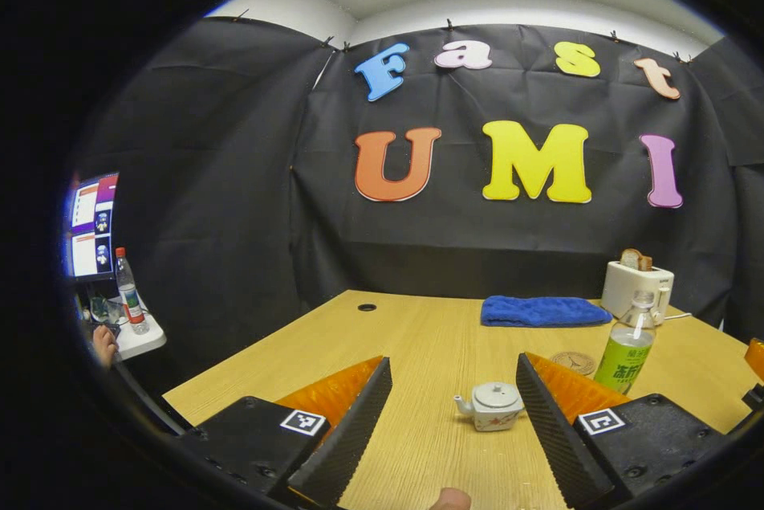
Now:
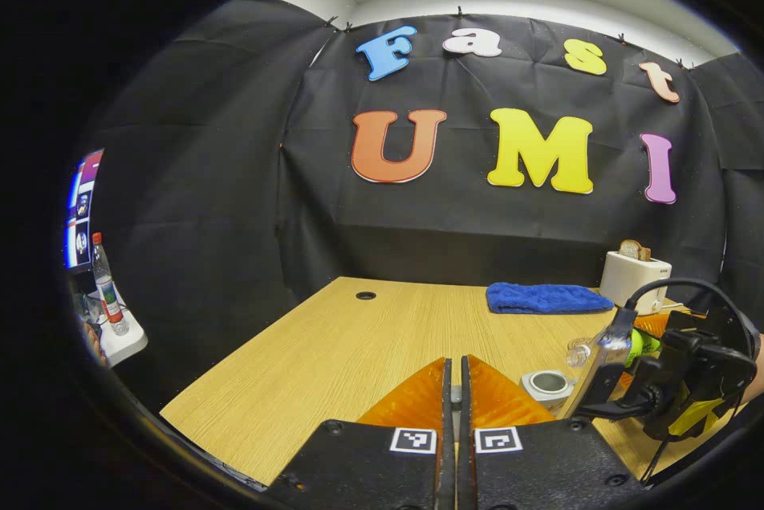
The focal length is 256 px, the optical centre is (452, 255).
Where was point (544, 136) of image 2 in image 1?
[538, 147]
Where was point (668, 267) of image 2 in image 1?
[669, 276]
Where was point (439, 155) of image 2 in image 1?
[435, 172]
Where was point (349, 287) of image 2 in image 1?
[353, 299]
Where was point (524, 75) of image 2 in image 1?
[515, 85]
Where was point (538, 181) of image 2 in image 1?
[533, 193]
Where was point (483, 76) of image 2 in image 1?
[474, 90]
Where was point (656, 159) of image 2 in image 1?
[659, 161]
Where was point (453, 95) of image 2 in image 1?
[447, 111]
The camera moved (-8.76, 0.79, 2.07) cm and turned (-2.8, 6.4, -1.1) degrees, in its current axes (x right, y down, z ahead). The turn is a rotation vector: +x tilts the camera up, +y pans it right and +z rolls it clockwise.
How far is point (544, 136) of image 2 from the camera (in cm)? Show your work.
In image 1: (538, 147)
Lens distortion: too large to triangulate
Depth: about 66.4 cm
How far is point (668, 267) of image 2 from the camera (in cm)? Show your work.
In image 1: (669, 276)
Lens distortion: too large to triangulate
Depth: about 47.2 cm
